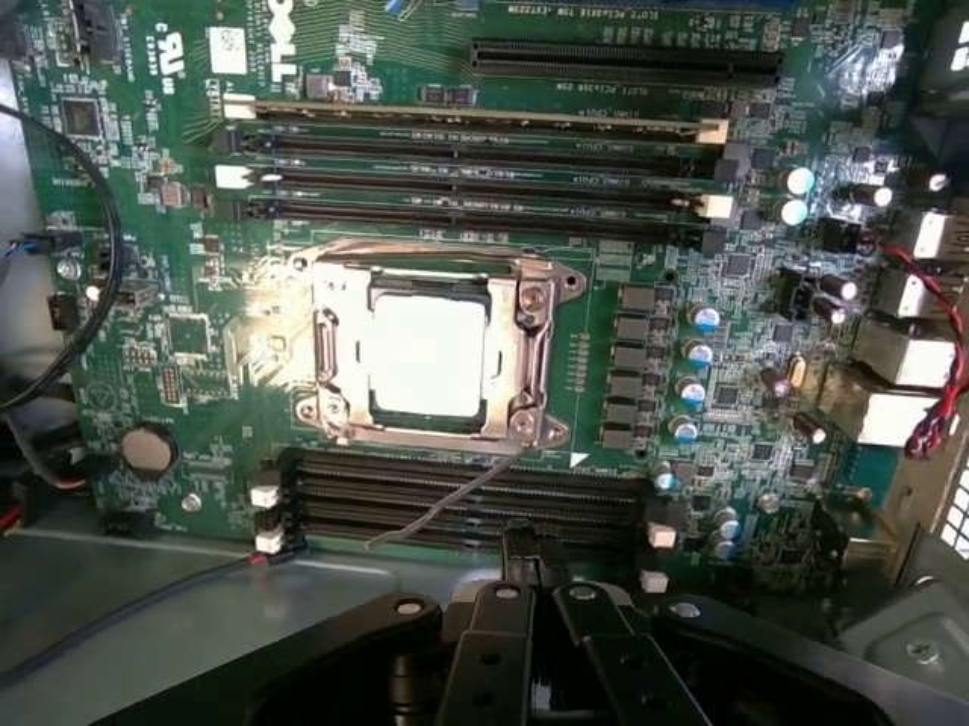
the cpu @ (430, 356) width across (inches): 1.7
the cpu @ (430, 356) range from camera (inches): 8.3
the green motherboard @ (165, 363) distance from viewpoint (inches): 9.0
